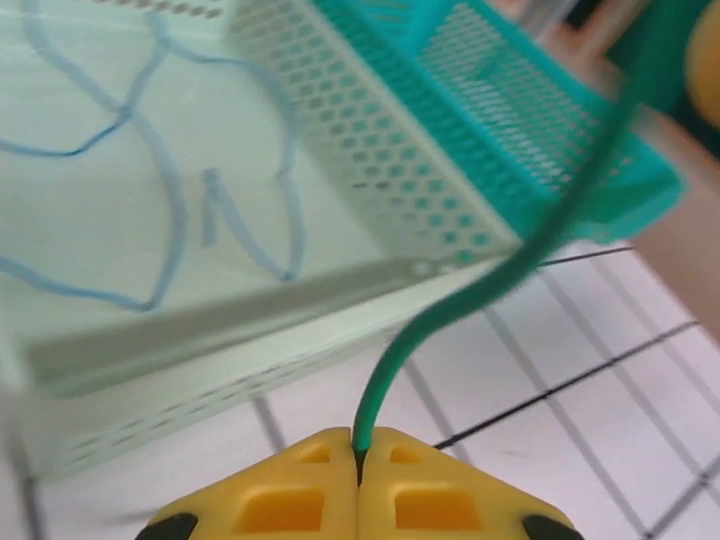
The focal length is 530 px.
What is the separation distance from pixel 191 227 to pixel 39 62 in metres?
0.15

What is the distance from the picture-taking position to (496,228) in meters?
0.30

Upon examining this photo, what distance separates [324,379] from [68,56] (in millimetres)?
272

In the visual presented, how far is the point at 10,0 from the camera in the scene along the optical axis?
13.18 inches

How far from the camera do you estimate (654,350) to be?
472 mm

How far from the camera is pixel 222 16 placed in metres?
0.43

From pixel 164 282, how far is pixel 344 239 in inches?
5.13

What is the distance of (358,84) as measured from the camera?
1.171 ft

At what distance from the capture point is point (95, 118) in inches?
12.59

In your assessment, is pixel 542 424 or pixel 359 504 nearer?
pixel 359 504

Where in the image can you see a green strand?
(462, 308)

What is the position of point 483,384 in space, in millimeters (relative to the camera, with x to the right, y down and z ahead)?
(79, 73, 338)

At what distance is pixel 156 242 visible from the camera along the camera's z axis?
0.28m

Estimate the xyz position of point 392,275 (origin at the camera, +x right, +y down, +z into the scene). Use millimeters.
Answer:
(22, 4, 356)

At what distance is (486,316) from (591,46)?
0.47 m

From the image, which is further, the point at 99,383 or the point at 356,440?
the point at 99,383

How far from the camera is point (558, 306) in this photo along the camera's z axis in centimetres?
44.2

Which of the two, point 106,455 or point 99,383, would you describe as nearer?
point 106,455
